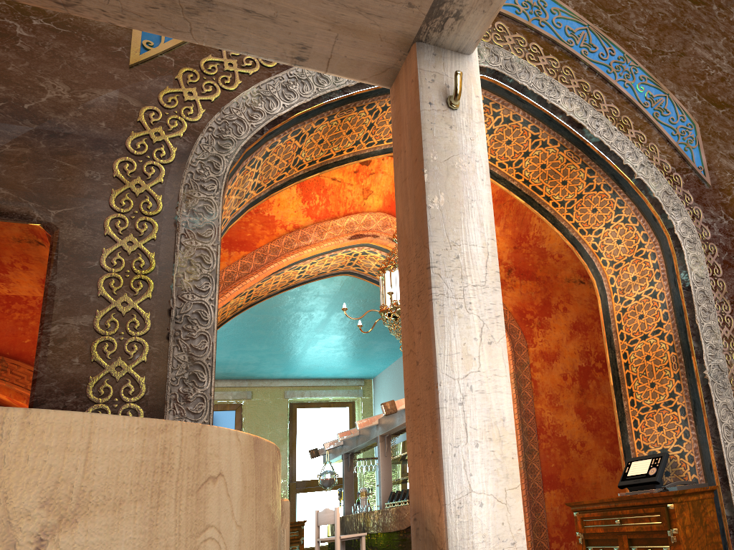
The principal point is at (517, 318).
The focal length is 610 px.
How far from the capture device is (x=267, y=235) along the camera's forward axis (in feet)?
22.7

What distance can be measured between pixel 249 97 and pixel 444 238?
9.09ft

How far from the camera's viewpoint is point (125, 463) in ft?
1.41

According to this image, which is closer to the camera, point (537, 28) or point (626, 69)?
point (537, 28)

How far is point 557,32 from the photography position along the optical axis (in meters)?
5.44

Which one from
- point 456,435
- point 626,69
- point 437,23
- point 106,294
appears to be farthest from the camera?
point 626,69

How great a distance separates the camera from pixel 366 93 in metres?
4.36

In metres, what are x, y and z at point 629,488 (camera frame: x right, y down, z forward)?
(1.02, 1.47, 5.28)

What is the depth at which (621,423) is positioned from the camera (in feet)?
19.1

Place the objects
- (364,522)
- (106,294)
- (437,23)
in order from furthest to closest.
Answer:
(364,522)
(106,294)
(437,23)

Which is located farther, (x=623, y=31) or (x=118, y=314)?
(x=623, y=31)

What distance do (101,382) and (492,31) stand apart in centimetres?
386

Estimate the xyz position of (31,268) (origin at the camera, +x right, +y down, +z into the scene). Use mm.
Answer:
(-2824, -291, 3568)

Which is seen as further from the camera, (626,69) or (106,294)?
(626,69)

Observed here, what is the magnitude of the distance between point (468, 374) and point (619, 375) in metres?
4.46

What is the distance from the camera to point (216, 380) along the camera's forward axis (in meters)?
13.3

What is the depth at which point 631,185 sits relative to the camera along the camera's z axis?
5371 millimetres

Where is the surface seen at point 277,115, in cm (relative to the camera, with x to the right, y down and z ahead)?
(-150, -127, 381)

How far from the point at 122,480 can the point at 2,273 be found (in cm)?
420

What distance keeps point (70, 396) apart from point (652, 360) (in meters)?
4.24

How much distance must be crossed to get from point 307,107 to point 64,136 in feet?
4.42

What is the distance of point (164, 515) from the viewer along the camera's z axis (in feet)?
1.48

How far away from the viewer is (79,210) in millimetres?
3203
